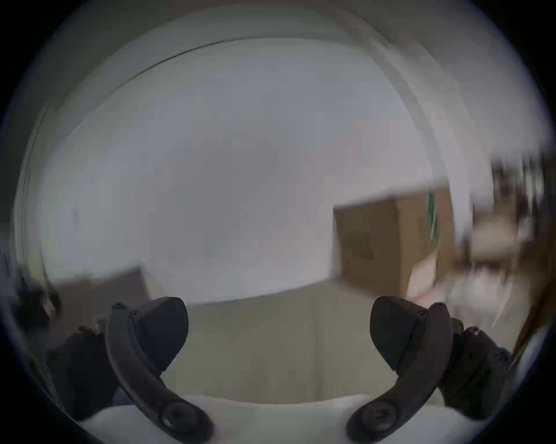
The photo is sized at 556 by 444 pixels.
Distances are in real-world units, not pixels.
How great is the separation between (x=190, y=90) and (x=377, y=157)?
5.945ft

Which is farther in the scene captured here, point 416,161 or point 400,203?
point 416,161

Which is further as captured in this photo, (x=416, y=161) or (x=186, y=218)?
(x=416, y=161)

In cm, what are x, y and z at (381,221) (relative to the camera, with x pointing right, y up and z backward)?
(47.6, 0.2, -66.2)

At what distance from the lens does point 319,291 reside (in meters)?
1.01

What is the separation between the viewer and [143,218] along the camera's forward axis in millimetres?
999

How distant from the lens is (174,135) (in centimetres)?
103.5

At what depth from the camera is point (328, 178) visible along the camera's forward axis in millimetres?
1140

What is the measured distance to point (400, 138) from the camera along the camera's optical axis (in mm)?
1217

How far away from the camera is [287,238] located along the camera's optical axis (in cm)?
110.7

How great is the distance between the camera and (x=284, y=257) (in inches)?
43.32

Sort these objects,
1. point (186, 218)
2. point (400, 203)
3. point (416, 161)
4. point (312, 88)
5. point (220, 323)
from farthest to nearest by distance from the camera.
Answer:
point (416, 161) → point (312, 88) → point (186, 218) → point (220, 323) → point (400, 203)

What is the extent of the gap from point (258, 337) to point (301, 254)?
0.64 metres

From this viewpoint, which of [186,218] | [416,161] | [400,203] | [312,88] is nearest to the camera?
[400,203]

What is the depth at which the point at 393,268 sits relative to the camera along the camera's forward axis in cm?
58.4

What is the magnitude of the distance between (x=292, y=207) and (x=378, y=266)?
65.9cm

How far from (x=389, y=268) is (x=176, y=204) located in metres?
1.35

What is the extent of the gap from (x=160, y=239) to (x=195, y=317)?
0.63 m

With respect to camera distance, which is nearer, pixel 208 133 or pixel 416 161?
pixel 208 133

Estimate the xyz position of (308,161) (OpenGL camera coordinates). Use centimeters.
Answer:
(22.4, 44.2, -112.6)

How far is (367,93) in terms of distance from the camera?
3.882 feet

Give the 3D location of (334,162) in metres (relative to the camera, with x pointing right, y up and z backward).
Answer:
(0.431, 0.457, -1.145)

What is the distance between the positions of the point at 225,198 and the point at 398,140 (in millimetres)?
1690
